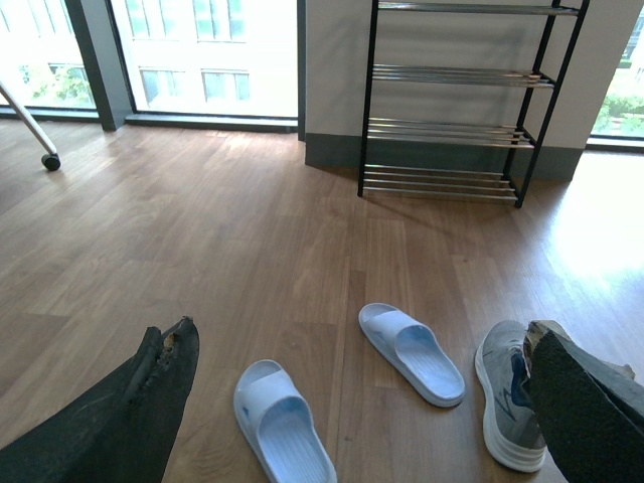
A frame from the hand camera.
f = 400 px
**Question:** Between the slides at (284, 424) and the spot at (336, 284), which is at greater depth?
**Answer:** The spot at (336, 284)

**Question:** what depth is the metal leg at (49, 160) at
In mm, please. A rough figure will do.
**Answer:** 1437 millimeters

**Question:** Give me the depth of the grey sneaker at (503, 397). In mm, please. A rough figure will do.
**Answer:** 596 millimeters

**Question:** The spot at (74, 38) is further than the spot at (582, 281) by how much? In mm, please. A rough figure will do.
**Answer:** 789 millimeters

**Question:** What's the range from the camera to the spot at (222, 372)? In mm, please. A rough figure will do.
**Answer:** 694 millimeters

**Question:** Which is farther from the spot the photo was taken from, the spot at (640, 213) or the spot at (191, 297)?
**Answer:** The spot at (640, 213)

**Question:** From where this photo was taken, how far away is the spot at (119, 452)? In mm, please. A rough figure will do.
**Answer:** 68 millimeters

